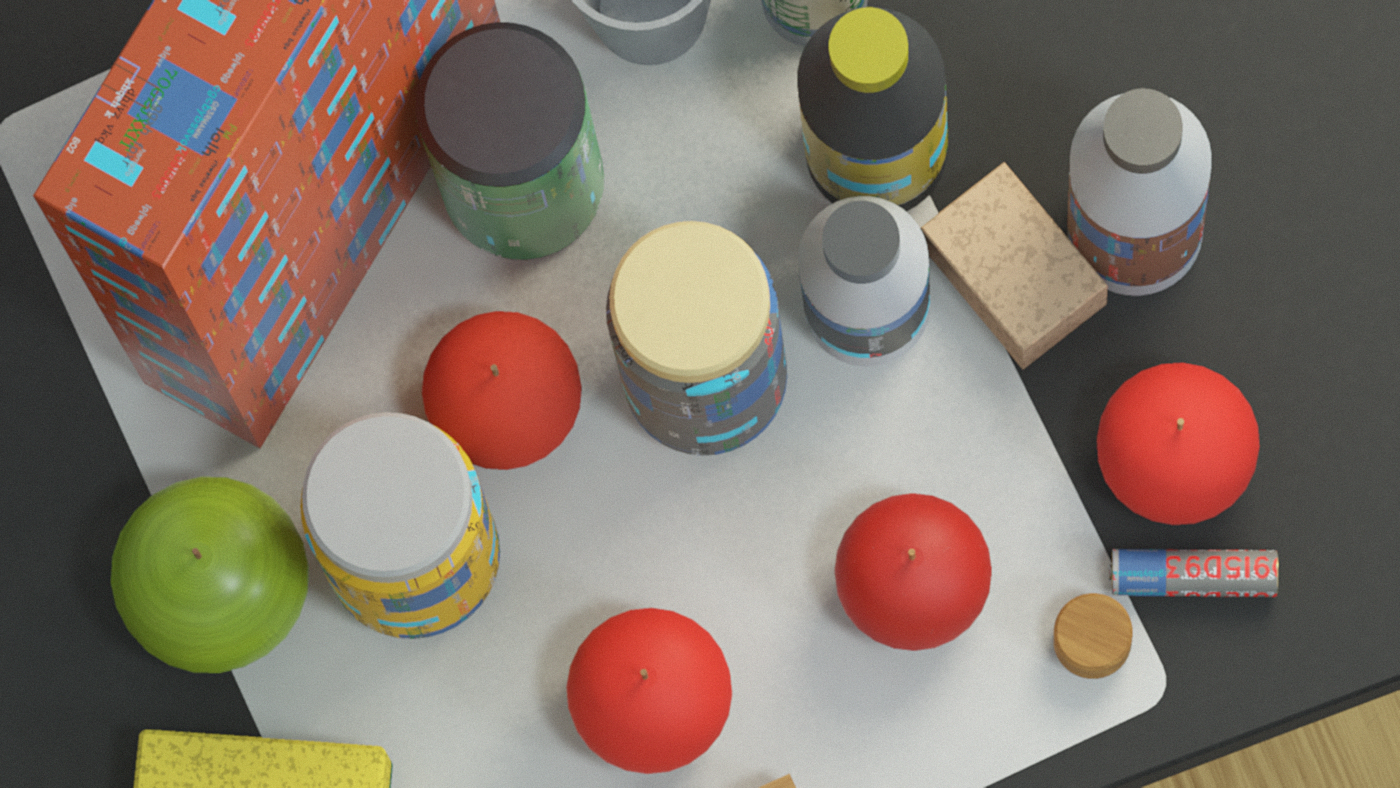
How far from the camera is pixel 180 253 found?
220.6 cm

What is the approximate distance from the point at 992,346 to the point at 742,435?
0.11 metres

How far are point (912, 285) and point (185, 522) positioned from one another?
297 mm

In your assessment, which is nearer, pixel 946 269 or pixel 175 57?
pixel 175 57

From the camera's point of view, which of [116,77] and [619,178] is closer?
[116,77]

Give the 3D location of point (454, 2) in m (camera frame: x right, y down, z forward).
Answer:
(-0.095, -0.152, 2.395)

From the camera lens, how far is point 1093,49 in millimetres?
2502

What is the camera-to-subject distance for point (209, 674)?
8.073ft

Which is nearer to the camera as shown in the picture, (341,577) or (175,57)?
(175,57)

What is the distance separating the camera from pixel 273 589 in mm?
2406

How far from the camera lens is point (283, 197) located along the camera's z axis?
230.3 centimetres

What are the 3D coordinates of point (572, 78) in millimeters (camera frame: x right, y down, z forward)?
(-49, -122, 2383)

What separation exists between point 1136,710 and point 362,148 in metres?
0.38

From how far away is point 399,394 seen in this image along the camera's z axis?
248.3 cm

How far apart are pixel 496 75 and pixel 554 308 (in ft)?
0.45

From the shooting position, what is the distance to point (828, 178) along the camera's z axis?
8.054ft

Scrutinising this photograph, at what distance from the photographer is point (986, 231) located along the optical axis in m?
2.45
